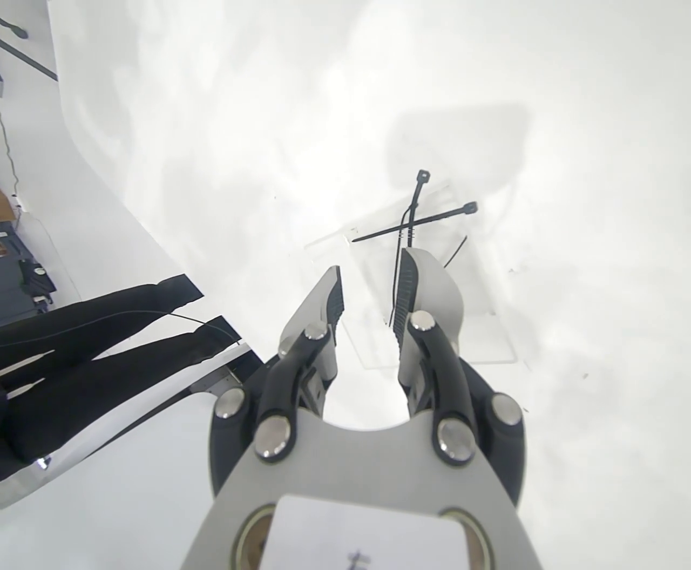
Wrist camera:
[request] Which is further off, point column 408, row 350 or point column 467, row 262?
[reply] point column 467, row 262
[request] In terms of depth, which comes first from the camera: point column 148, row 305 or point column 83, row 211?
[reply] point column 148, row 305
[request] Tell me how far into the scene point column 110, row 422 sits, measured from the camera. (in m) Just the number.
[reply] 0.288
[request] point column 644, row 465 or point column 102, row 48 nearer to camera
[reply] point column 644, row 465
[request] In the actual world, point column 102, row 48 is how far from point column 83, row 211 (m)? Just the number.
[reply] 2.730
